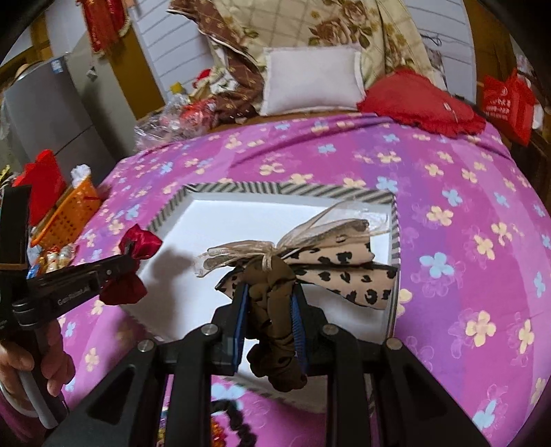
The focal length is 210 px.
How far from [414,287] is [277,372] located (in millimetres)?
159

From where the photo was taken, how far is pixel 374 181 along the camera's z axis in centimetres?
27.8

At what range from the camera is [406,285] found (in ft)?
0.554

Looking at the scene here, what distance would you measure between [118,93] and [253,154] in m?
1.509

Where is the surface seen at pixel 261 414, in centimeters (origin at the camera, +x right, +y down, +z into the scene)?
(-0.4, 15.0, 12.8)

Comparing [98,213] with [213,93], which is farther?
[213,93]

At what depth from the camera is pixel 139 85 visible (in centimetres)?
91.0

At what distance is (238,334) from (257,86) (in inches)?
35.67

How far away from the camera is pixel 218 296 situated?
0.720ft

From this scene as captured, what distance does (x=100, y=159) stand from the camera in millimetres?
1051

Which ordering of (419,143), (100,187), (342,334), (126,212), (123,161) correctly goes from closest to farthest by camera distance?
(342,334) < (419,143) < (126,212) < (100,187) < (123,161)

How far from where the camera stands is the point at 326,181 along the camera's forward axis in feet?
0.999

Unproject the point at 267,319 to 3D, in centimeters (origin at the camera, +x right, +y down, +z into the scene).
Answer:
(0.1, 4.4, 10.4)

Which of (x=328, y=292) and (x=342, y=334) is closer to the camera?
(x=342, y=334)

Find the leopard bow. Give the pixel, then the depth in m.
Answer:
(330, 264), 0.109 m

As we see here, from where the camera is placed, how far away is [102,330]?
0.726 feet

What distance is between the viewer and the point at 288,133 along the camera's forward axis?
0.412 metres

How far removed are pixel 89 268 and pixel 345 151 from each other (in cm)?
42.9
